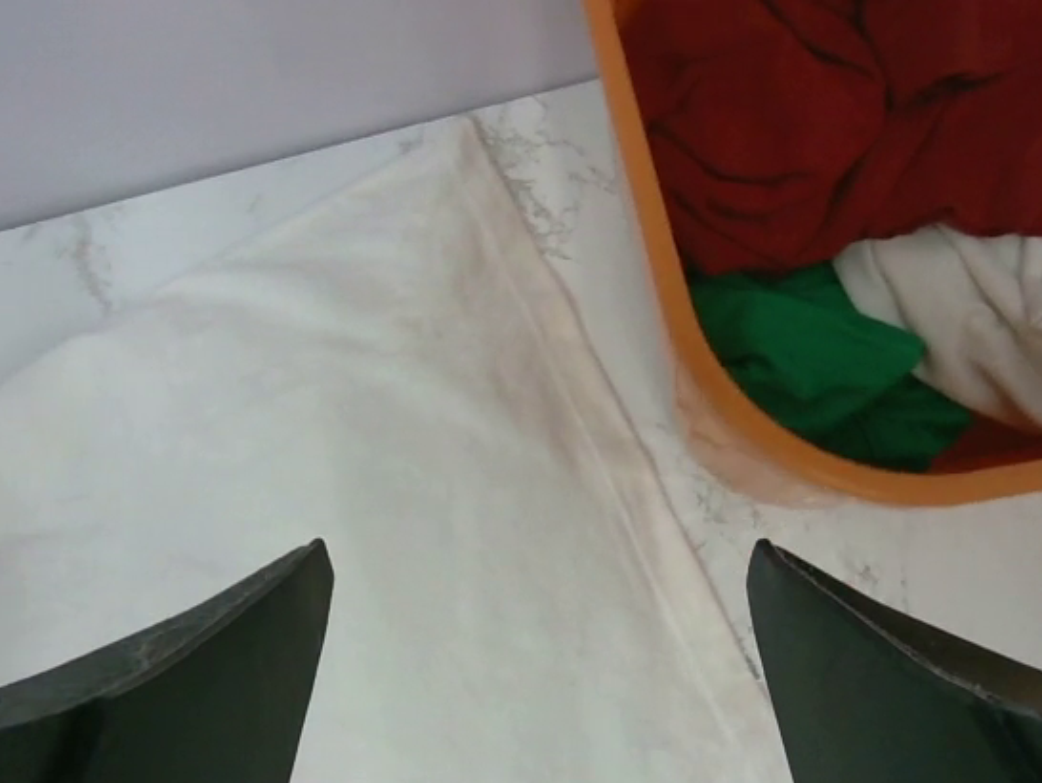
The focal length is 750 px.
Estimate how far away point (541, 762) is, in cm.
36.9
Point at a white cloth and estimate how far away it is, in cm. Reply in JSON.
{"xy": [1039, 329], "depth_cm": 30.1}
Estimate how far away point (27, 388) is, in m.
0.446
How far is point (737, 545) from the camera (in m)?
0.377
